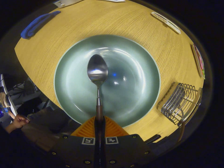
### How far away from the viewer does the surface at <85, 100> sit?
15.0cm

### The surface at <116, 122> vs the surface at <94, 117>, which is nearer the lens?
the surface at <94, 117>

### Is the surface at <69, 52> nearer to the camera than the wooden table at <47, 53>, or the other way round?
the surface at <69, 52>

